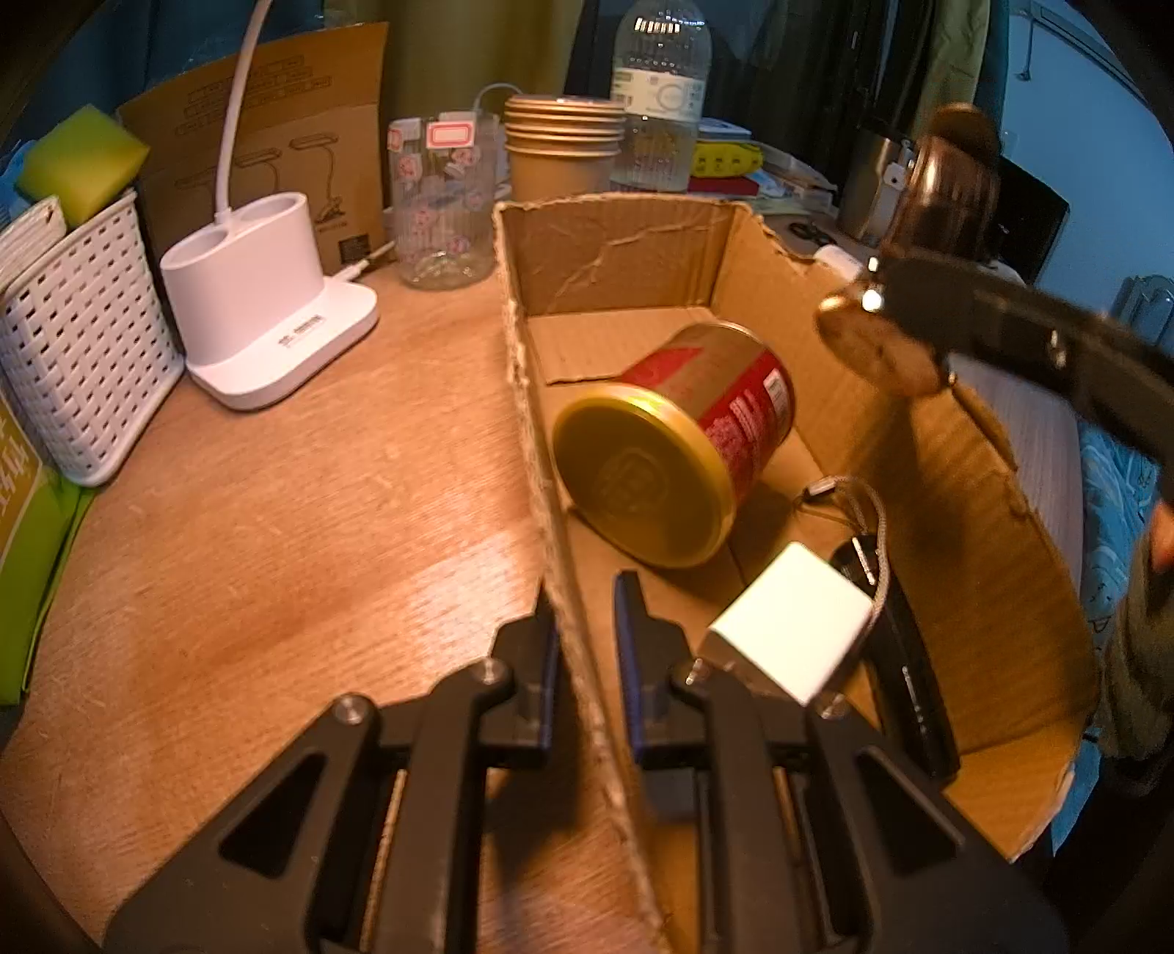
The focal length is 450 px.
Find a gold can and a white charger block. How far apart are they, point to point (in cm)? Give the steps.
Gold can: pixel (662, 448), depth ≈ 10.5 cm
White charger block: pixel (800, 617), depth ≈ 10.6 cm
Offset across the image ≈ 5.9 cm
Depth offset = 10.6 - 10.5 = 0.1 cm
Straight-line distance = sqrt(offset across the image^2 + depth offset^2) = sqrt(5.9^2 + 0.1^2) = 5.9 cm
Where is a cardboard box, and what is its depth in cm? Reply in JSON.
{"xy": [601, 276], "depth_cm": 21.2}
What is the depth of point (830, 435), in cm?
16.3
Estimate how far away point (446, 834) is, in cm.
4.3
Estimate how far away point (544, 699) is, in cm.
7.4
